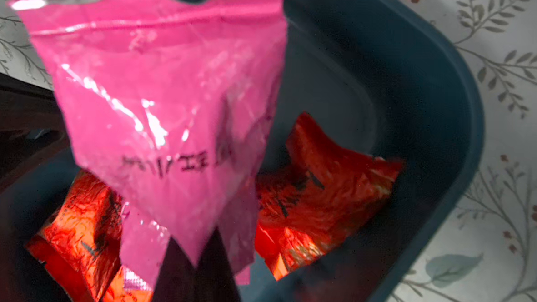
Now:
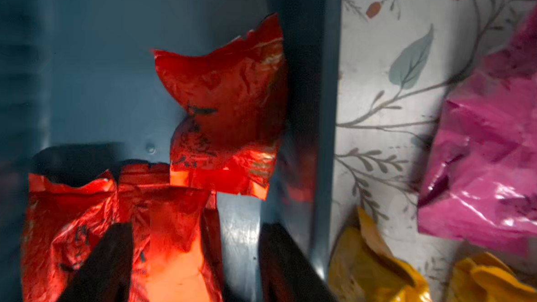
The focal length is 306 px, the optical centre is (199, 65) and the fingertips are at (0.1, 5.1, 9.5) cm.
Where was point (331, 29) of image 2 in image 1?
[440, 212]
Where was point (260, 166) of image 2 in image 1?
[302, 253]
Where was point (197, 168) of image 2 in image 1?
[258, 212]
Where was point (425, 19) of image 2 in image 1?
[479, 246]
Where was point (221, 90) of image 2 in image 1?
[334, 178]
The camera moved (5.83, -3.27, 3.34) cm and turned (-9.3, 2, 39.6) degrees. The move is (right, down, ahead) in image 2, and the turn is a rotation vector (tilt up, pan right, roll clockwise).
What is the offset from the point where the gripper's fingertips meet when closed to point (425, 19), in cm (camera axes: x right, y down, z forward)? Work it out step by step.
Match in image 1: (479, 246)
Lens distortion: small, but non-square pixels can throw off triangulation
Depth by eye ≈ 15.5 cm
Right of the camera = (x - centre x) · depth / focal length = (425 - 199) · 15.5 / 306 = 11.4 cm
Down from the camera = (y - centre y) · depth / focal length = (19 - 65) · 15.5 / 306 = -2.3 cm
From the fingertips = (right, down, depth) - fingertips = (11.4, -2.3, 15.5) - (0.1, 5.1, 9.5) = (11.3, -7.4, 6.0) cm
Between the fingers? no
